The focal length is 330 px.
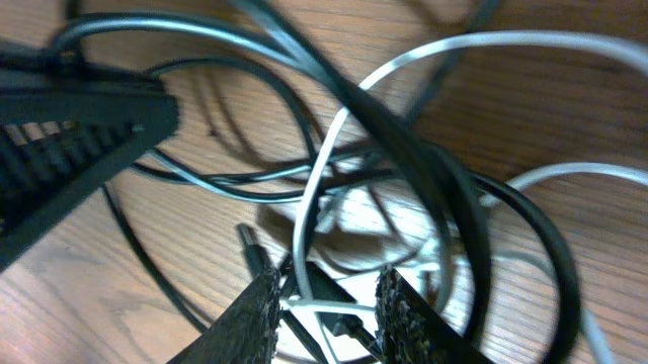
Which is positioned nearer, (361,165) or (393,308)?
(393,308)

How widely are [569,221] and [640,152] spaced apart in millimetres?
27

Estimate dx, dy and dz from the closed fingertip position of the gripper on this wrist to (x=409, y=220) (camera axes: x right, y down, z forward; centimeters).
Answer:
(3.5, -1.9, 3.3)

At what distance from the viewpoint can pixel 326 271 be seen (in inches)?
5.87

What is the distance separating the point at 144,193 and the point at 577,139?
0.656 ft

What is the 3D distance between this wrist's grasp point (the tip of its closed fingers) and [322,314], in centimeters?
4.3

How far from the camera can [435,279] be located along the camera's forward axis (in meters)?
0.129

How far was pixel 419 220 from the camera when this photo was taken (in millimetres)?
126

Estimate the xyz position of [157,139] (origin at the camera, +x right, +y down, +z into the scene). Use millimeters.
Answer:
(-59, -15, 117)

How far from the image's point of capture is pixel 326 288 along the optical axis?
0.438 ft

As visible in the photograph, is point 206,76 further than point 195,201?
No

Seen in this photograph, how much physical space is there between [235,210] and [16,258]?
3.19 inches

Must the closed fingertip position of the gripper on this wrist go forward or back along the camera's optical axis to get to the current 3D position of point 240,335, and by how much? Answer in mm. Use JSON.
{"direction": "back", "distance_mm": 25}

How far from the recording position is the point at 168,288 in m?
0.197

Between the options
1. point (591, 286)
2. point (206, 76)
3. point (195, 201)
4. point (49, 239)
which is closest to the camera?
point (591, 286)

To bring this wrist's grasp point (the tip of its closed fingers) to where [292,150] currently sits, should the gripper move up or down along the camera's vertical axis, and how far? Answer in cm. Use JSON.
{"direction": "up", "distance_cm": 4.8}

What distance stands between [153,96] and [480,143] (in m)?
0.112

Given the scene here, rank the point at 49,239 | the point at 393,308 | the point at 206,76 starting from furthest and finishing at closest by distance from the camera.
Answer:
the point at 49,239
the point at 206,76
the point at 393,308

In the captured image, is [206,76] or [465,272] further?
[206,76]

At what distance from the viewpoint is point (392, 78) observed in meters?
0.118

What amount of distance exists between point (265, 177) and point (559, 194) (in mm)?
111

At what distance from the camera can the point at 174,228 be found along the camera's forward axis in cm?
18.3

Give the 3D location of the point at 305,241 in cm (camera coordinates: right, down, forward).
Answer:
(-0.7, 2.6, 14.1)

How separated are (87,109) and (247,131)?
0.208 feet

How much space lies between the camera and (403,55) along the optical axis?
4.50 inches

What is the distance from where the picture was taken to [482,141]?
0.365ft

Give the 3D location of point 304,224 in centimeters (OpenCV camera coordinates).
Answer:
(-0.7, 1.9, 13.9)
